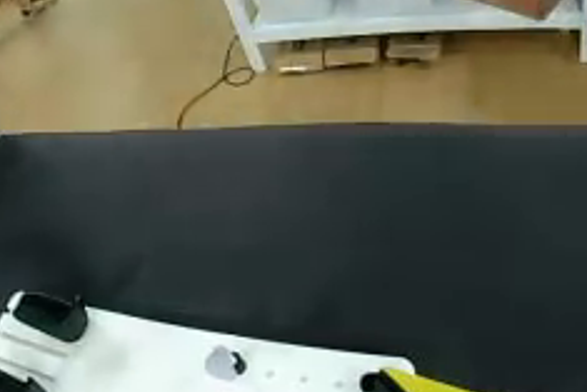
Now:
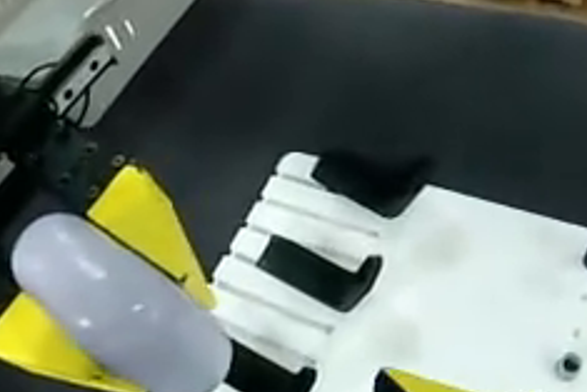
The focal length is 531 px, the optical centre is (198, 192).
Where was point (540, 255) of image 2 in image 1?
[191, 364]
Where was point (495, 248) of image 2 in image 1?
[152, 360]
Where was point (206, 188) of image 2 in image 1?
out of view
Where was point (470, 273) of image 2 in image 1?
[129, 383]
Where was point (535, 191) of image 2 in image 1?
[202, 304]
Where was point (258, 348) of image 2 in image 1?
out of view
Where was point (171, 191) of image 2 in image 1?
out of view
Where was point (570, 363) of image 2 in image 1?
out of view
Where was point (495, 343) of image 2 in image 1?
out of view
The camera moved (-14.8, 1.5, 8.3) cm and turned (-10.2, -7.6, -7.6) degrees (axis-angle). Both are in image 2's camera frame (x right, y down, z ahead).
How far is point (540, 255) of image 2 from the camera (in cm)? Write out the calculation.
Same point in image 1: (191, 364)
Lens distortion: too large to triangulate
Estimated depth ≈ 22.7 cm
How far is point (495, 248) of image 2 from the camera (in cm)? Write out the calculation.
Same point in image 1: (152, 360)
Lens distortion: too large to triangulate
Estimated depth ≈ 24.1 cm
